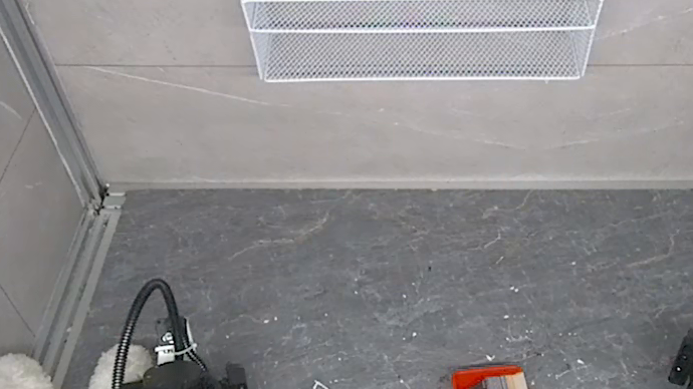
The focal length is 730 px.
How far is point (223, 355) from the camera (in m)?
1.030
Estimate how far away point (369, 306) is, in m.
1.082
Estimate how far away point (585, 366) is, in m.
1.013
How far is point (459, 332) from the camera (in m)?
1.056
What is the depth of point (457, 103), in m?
1.146
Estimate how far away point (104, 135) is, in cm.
119.1
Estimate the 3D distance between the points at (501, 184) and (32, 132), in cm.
74.3
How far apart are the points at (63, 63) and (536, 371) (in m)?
0.824
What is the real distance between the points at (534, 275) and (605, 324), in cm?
13.0
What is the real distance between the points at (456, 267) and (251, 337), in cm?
32.4
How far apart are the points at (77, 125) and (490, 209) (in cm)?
67.4
